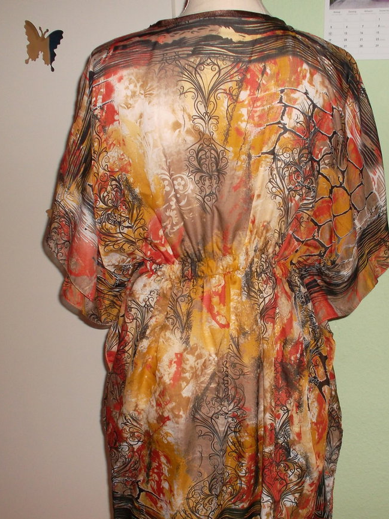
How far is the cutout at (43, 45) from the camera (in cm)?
147.7
